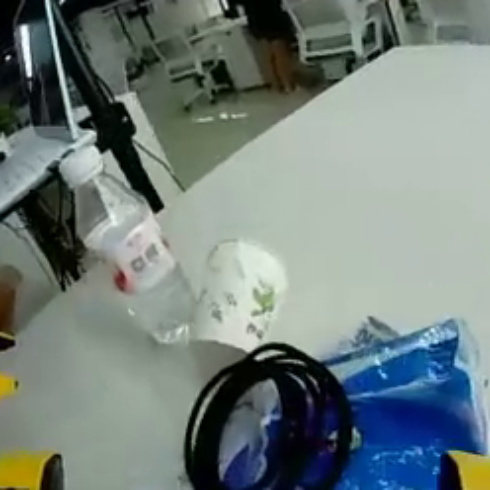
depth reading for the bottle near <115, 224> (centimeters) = 29.2
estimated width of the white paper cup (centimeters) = 5.8
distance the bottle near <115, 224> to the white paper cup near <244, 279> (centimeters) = 10.1
